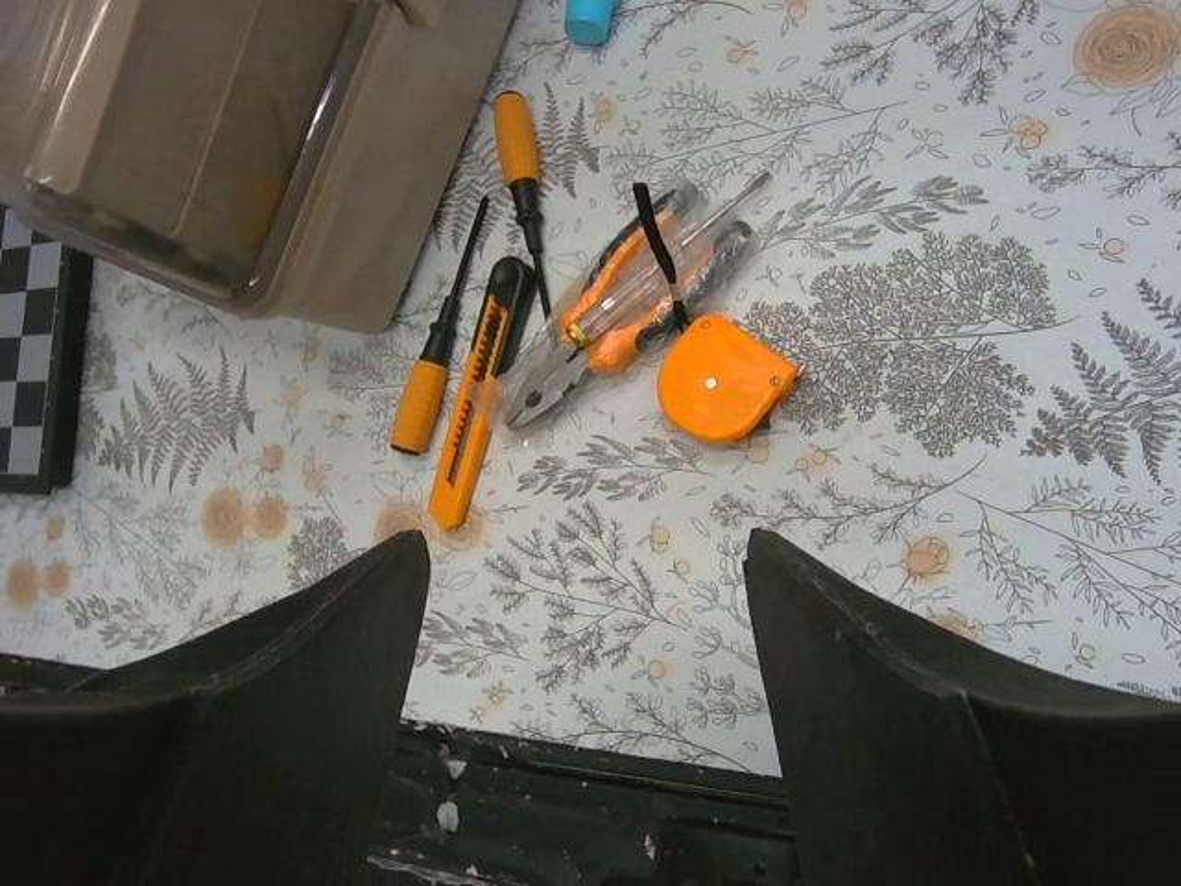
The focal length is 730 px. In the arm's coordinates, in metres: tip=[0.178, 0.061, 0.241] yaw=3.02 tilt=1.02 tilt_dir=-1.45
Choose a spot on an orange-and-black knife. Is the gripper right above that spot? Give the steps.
Orange-and-black knife: at (506, 309)
Spot straight below the gripper: (759, 537)
Offset right in the picture ≈ -0.135 m
Offset up in the picture ≈ 0.128 m
Picture right, in the arm's axes = (cos(yaw), sin(yaw)) = (cos(3.02), sin(3.02)) = (-0.993, 0.121)
Picture up, in the arm's axes = (-sin(yaw), cos(yaw)) = (-0.121, -0.993)
Move = offset right × picture right + offset up × picture up = -0.135 × (-0.993, 0.121) + 0.128 × (-0.121, -0.993) = (0.119, -0.143) m
Goal = tip + move = (0.178, 0.061) + (0.119, -0.143) = (0.297, -0.082) m
Length of the move = √(0.119² + (-0.143)²) = 0.186 m
Lined up (within 0.02 m)? 0.186 ≥ 0.02, so no
